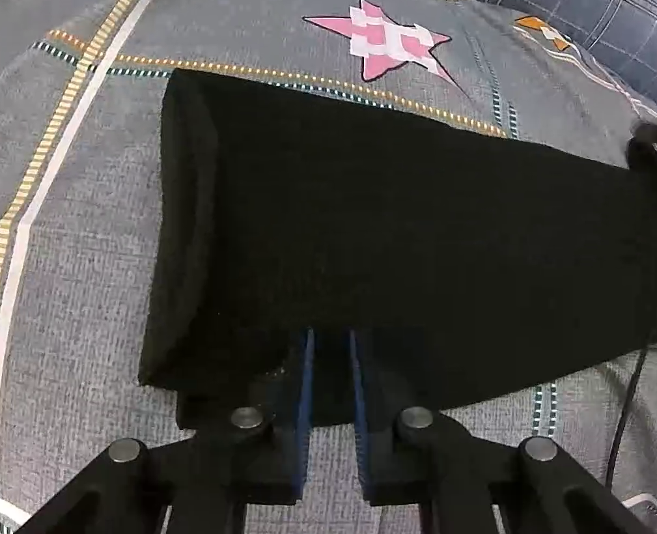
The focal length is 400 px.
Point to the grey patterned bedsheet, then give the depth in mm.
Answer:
[9,188], 126 mm

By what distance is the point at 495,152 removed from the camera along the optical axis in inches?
7.49

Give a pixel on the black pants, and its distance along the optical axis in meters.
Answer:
[432, 253], 0.157 meters

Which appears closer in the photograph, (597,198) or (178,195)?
(178,195)

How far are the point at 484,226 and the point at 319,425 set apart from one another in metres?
0.109

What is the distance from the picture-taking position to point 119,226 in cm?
13.5

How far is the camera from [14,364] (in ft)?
0.355

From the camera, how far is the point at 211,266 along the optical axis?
13.3 centimetres

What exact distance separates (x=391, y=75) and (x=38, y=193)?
191 mm

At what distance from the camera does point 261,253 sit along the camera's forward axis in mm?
139

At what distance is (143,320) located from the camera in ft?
0.415

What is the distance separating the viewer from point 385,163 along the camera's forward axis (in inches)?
6.53

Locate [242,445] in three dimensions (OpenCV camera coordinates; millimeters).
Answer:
(-17, 35, 73)

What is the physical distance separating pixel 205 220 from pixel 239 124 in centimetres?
4.7

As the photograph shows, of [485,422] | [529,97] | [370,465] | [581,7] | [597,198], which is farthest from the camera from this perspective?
[581,7]

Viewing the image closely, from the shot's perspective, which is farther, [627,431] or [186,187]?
[627,431]

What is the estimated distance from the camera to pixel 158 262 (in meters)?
0.131

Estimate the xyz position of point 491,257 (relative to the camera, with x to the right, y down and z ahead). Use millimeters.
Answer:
(71, -3, 164)
